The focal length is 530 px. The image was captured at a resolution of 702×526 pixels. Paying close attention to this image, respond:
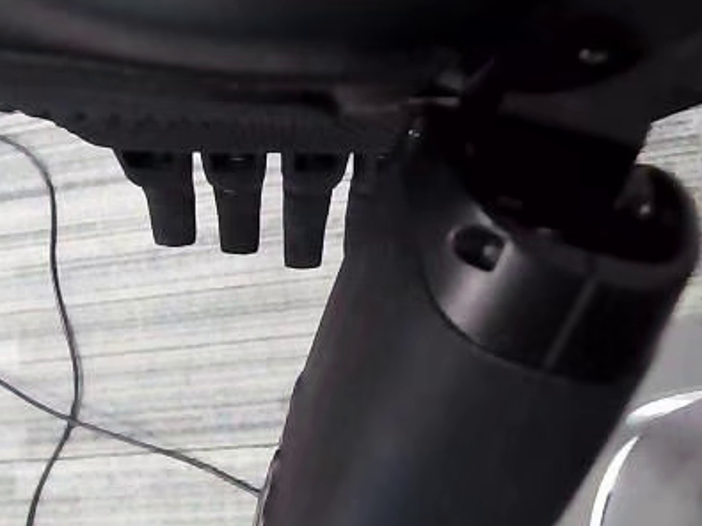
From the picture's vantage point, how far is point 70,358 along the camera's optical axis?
0.626 meters

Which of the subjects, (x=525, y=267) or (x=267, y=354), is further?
(x=267, y=354)

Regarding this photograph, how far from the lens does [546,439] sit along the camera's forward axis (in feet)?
0.317

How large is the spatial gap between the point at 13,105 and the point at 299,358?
1.804 feet

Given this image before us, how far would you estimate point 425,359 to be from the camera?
0.095 m

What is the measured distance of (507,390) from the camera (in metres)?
0.092

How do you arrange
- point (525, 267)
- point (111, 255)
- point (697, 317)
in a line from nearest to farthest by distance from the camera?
point (525, 267), point (697, 317), point (111, 255)

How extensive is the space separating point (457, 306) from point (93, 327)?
636 mm

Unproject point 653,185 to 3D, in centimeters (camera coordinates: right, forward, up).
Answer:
(5.3, 10.1, 1.4)

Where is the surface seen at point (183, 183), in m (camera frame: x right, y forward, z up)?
(-0.046, 0.144, 0.022)

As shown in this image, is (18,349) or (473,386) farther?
(18,349)

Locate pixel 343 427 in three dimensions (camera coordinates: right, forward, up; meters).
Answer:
(-0.002, 0.112, -0.034)

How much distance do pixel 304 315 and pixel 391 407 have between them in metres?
0.505

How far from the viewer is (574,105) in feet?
0.310

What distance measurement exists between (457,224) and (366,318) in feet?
0.086

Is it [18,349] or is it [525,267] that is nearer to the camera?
[525,267]

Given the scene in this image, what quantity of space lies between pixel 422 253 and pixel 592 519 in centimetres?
17.2

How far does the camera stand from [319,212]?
16.0 centimetres

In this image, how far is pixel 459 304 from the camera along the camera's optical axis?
0.295 feet

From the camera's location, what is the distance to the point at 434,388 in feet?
0.314

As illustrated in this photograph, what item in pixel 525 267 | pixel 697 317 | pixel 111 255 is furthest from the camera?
pixel 111 255

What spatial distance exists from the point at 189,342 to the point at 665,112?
585 mm

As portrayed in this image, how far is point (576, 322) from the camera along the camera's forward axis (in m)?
0.088
